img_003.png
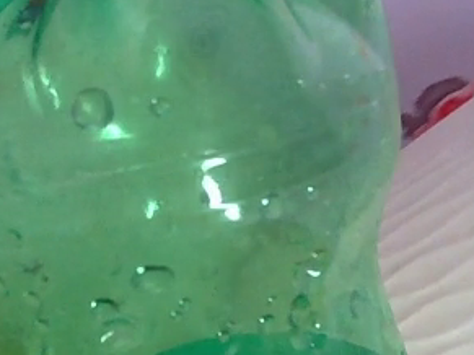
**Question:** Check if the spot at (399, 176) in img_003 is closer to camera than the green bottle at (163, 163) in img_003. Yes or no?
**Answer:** No.

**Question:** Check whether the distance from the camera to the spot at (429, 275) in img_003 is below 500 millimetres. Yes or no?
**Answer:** Yes.

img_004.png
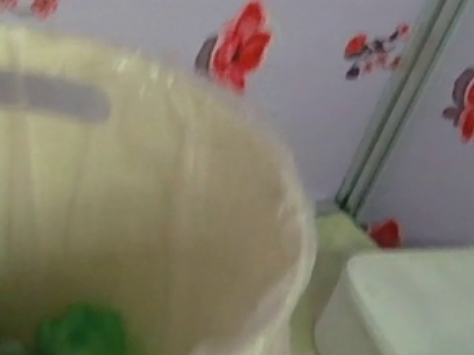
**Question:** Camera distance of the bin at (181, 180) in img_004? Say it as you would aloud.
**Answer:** Three hundred ninety-one millimetres.

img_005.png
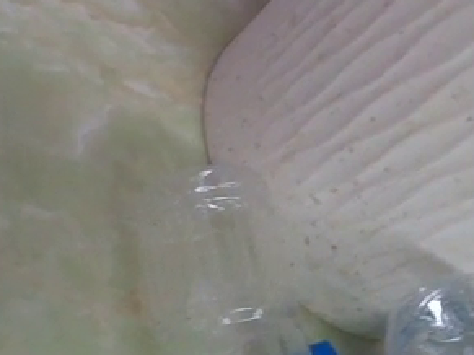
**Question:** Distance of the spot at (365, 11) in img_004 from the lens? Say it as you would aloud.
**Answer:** Seven hundred thirteen millimetres.

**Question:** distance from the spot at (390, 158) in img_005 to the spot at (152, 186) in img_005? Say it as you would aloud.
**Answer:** One hundred nineteen millimetres.

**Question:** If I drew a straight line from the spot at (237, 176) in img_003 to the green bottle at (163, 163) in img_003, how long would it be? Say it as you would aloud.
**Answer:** Eight millimetres.

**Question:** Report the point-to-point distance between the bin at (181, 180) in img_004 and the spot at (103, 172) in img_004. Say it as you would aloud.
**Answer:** Sixty-one millimetres.

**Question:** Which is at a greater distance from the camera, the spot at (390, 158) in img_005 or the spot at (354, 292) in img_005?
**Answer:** The spot at (354, 292) in img_005.

